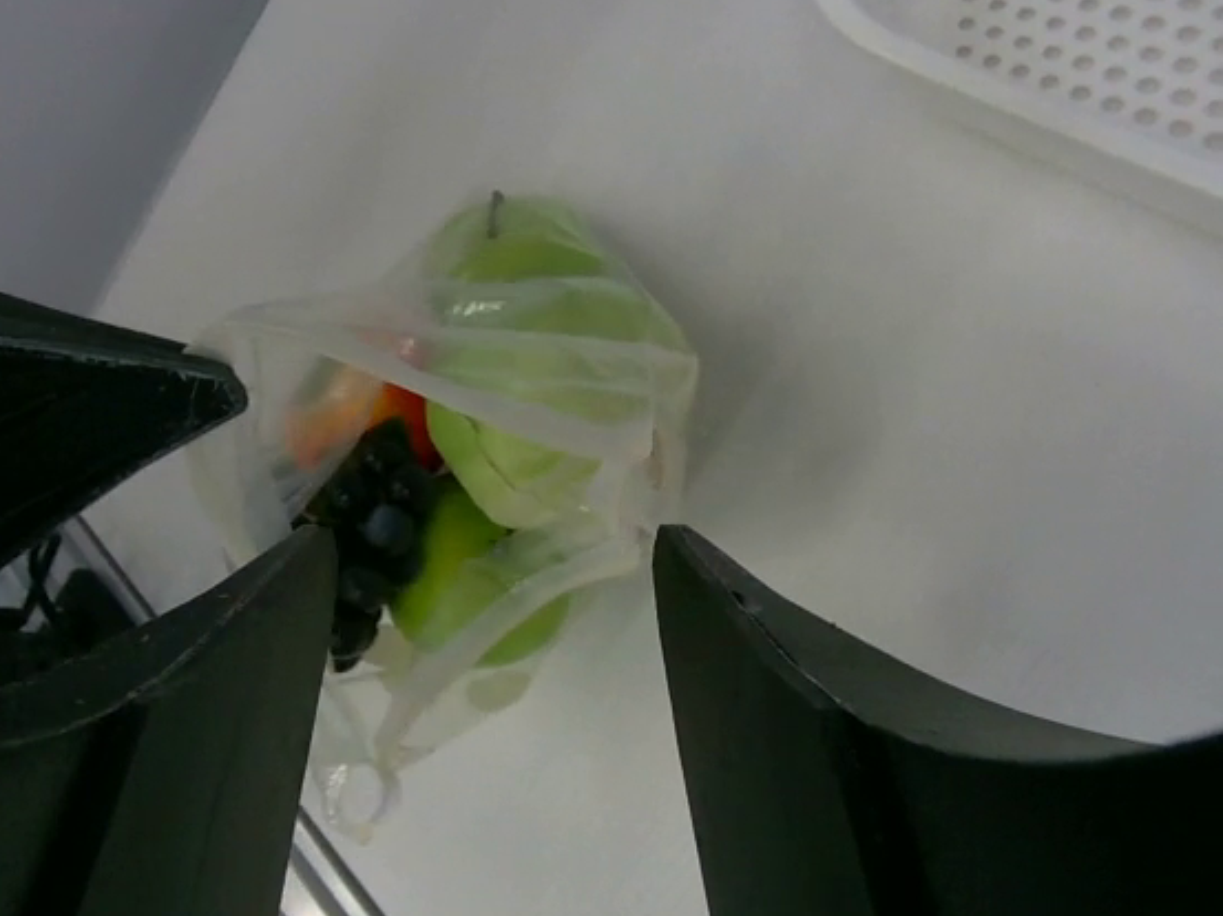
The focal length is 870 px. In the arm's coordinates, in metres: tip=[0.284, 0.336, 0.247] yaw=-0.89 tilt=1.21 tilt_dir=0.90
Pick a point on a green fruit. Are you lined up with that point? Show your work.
Green fruit: pixel (463, 580)
Where the gripper would land, going straight down: (787, 613)
Offset right in the image: about -0.083 m
Offset up in the image: about 0.008 m
Image right, in the arm's axes = (cos(yaw), sin(yaw)) = (cos(-0.89), sin(-0.89)) = (0.629, -0.777)
Image up, in the arm's axes = (-sin(yaw), cos(yaw)) = (0.777, 0.629)
Move = offset right * image right + offset up * image up = -0.083 * (0.629, -0.777) + 0.008 * (0.777, 0.629) = (-0.046, 0.070) m
Target = tip + move = (0.284, 0.336) + (-0.046, 0.070) = (0.238, 0.406) m
Distance to move = sqrt((-0.046)^2 + 0.070^2) = 0.084 m
Lined up (within 0.02 m)? 0.084 >= 0.02, so no
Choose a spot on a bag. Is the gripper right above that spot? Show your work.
Bag: pixel (551, 372)
Where the gripper would land, going straight down: (787, 613)
Offset right in the image: about -0.044 m
Offset up in the image: about 0.071 m
Image right, in the arm's axes = (cos(yaw), sin(yaw)) = (cos(-0.89), sin(-0.89)) = (0.629, -0.777)
Image up, in the arm's axes = (-sin(yaw), cos(yaw)) = (0.777, 0.629)
Move = offset right * image right + offset up * image up = -0.044 * (0.629, -0.777) + 0.071 * (0.777, 0.629) = (0.027, 0.079) m
Target = tip + move = (0.284, 0.336) + (0.027, 0.079) = (0.311, 0.415) m
Distance to move = sqrt(0.027^2 + 0.079^2) = 0.083 m
Lined up (within 0.02 m)? 0.083 >= 0.02, so no
